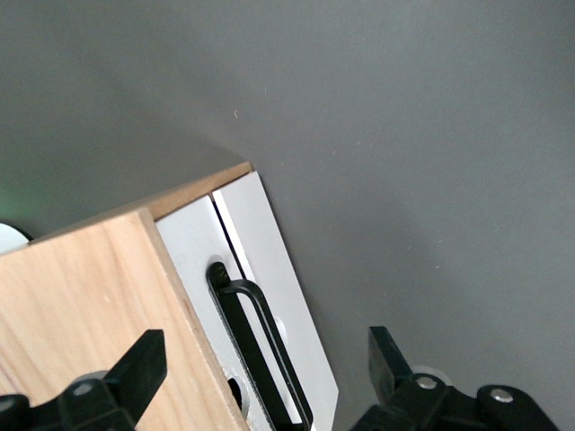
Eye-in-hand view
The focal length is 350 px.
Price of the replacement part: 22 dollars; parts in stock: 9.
Q: Operator question: is the handle at (x=260, y=351) on the right of the gripper?
A: nope
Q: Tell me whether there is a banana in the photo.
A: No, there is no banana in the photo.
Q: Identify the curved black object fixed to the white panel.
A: It is a handle.
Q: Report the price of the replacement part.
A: The replacement part costs 22 dollars.
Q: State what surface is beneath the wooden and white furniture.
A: A plain grey surface
Q: Up or down, and how much, to bring the fingers in line with the handle at (x=260, y=351) in the wrist camera picture?
A: down by 6.8 centimeters
Q: How much further along its pointing direction must the tool tip go to reach the level of the handle at (x=260, y=351)?
A: 13.9 centimeters
